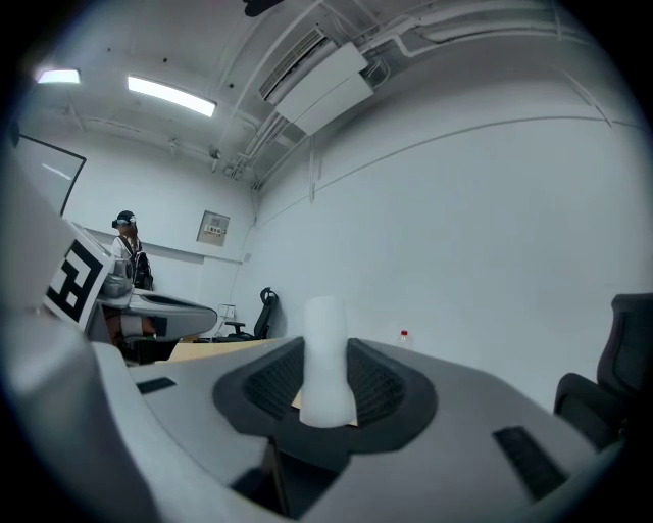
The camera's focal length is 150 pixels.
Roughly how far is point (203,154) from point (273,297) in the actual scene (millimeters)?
About 2778 mm.
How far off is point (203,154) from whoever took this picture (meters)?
About 1.904 m.
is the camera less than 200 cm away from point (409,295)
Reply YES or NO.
YES.
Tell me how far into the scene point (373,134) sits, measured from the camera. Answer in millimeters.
About 1133 mm.
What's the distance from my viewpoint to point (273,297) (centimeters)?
About 158.1 cm.
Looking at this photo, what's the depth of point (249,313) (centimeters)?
About 206.4 cm.
